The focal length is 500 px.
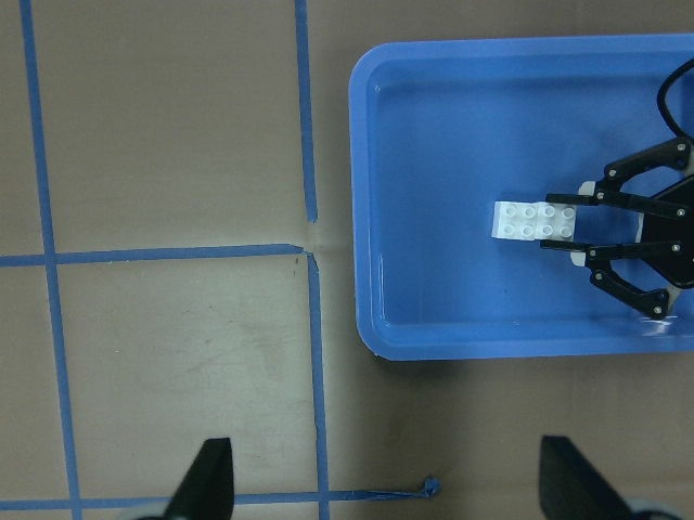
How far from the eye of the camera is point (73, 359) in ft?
1.545

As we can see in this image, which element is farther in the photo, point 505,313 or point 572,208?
point 505,313

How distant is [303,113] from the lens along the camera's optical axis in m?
0.445

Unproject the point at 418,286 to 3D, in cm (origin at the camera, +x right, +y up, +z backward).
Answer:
(6.2, -2.2, -46.0)

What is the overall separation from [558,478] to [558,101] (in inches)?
15.37

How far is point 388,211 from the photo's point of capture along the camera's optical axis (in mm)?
452

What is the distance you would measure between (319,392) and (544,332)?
213 millimetres

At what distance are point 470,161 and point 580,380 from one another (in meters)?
0.229

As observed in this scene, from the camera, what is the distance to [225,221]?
17.97 inches

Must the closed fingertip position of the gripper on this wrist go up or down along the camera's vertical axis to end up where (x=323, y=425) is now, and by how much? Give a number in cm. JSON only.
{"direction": "down", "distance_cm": 9.7}

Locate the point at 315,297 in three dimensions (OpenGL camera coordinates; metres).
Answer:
(-0.032, -0.033, -0.463)

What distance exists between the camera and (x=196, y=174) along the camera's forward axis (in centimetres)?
45.2

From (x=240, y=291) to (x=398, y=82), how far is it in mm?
235

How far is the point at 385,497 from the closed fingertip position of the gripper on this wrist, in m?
0.364

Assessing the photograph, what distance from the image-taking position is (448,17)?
0.436 meters

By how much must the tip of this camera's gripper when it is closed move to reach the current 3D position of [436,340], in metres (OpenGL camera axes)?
(0.064, -0.012, -0.286)

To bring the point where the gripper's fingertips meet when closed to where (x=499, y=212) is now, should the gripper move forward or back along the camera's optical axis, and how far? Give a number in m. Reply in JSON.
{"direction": "forward", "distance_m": 0.273}

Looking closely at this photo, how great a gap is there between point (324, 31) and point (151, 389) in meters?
0.362

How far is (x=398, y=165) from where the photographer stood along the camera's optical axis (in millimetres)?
448

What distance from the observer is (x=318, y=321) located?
18.31 inches

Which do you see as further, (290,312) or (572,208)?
(290,312)

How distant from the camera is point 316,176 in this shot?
0.451 meters

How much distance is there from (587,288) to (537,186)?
0.104 metres

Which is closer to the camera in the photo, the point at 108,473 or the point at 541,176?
the point at 541,176

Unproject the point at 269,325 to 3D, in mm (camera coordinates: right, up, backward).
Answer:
(-74, -59, -466)
